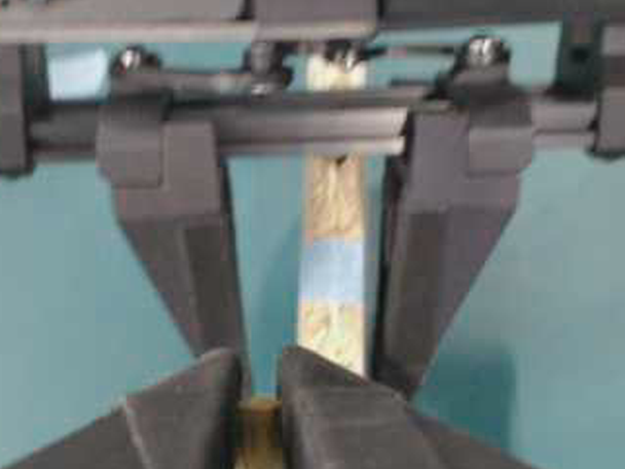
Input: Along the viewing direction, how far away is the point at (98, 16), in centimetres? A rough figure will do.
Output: approximately 27 cm
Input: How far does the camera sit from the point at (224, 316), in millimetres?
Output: approximately 289 mm
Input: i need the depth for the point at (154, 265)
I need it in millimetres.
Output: approximately 283 mm
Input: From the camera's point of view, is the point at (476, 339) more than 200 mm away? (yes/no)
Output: yes
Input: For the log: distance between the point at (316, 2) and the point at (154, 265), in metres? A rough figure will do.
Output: approximately 0.07 m
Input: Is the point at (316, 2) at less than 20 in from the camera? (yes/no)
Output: yes
